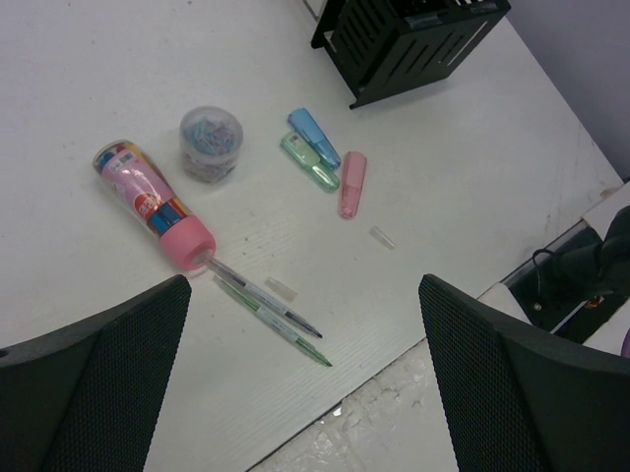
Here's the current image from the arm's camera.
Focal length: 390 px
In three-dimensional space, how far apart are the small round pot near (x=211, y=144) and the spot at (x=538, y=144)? 50.6 cm
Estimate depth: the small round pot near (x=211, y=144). 36.6 cm
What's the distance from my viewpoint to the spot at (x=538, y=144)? 59.7 cm
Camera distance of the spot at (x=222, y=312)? 36.8 cm
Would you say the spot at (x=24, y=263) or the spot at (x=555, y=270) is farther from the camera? the spot at (x=555, y=270)
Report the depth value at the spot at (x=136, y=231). 36.6 cm
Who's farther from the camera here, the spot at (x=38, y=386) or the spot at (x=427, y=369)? the spot at (x=427, y=369)
